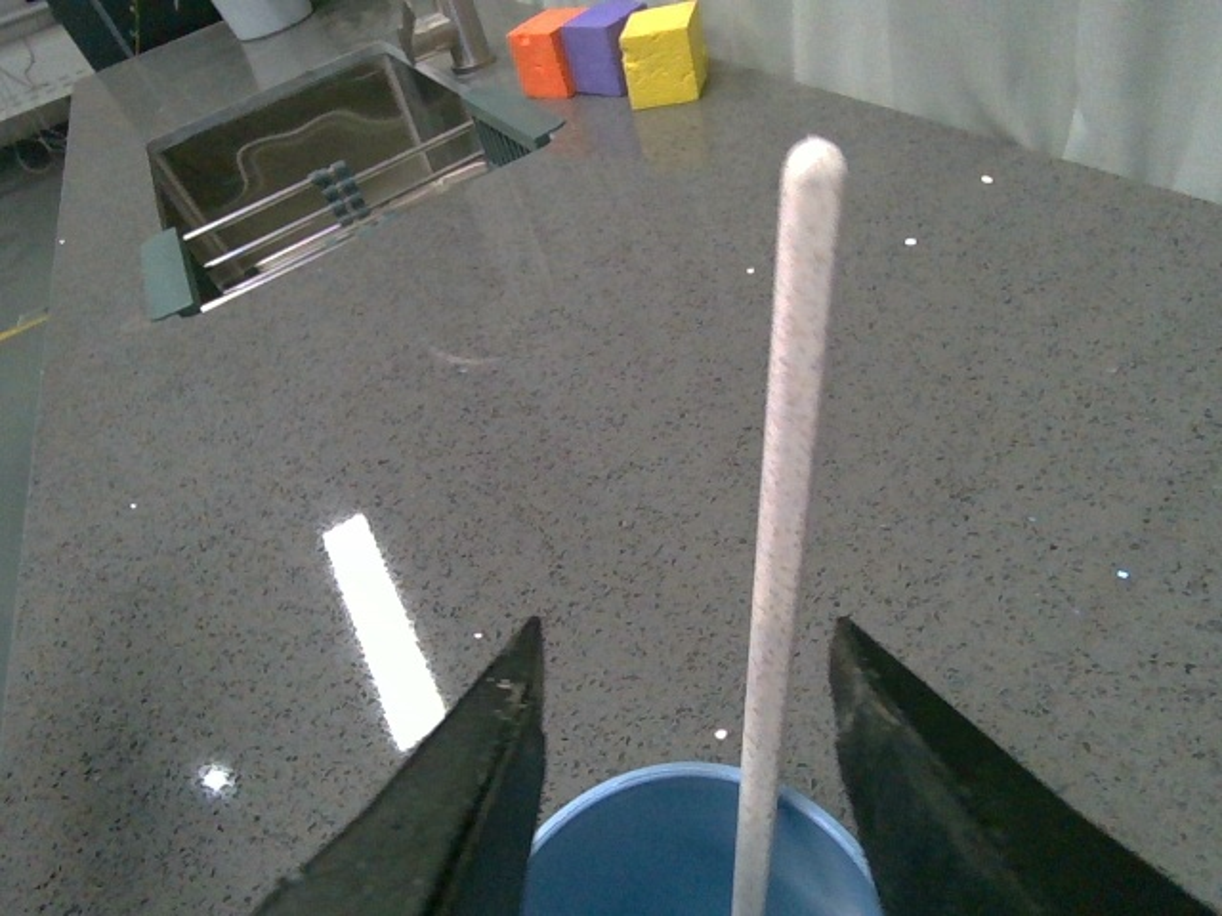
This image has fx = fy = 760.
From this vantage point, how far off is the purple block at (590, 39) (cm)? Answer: 67.4
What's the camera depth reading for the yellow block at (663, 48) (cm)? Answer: 62.8
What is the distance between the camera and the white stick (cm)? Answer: 7.2
